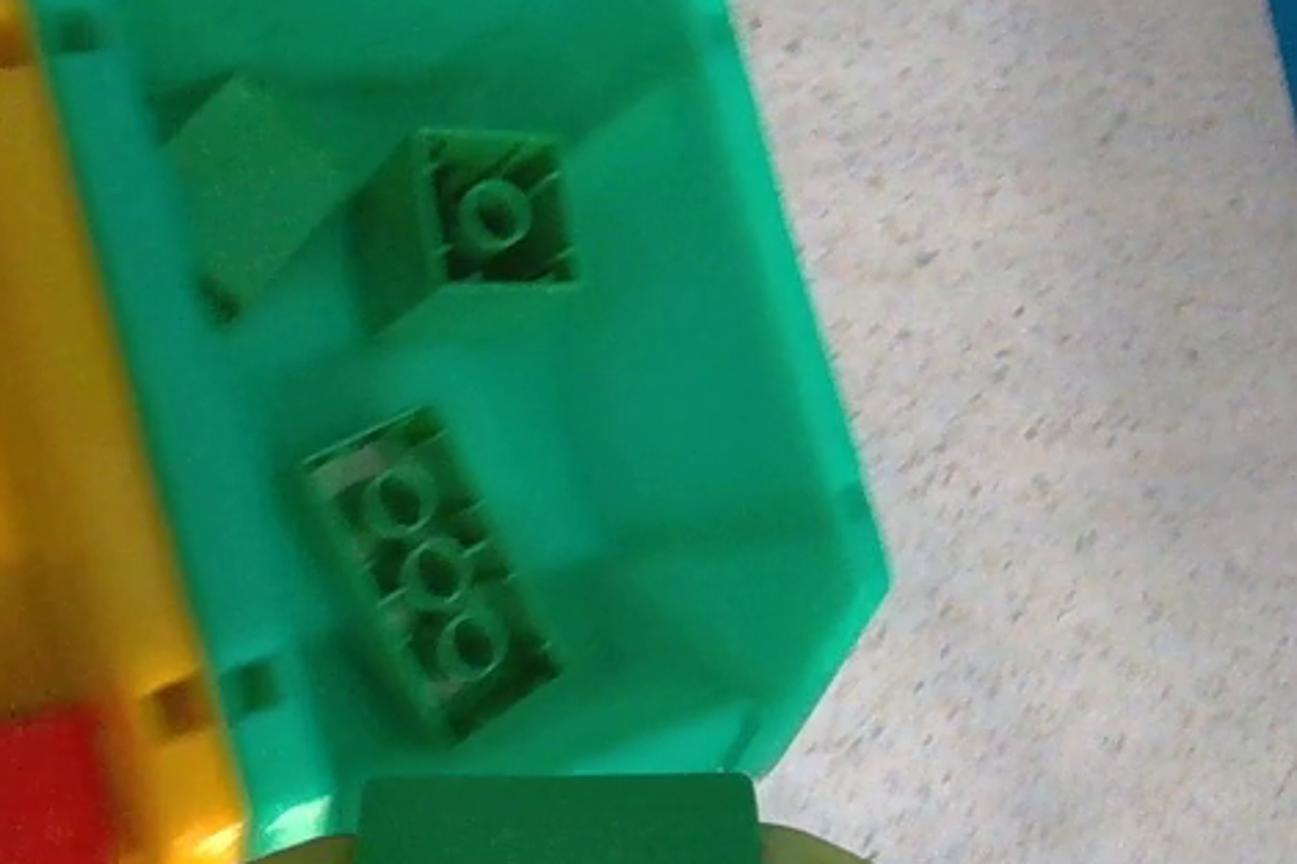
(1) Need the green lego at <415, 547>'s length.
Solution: 6.2 cm.
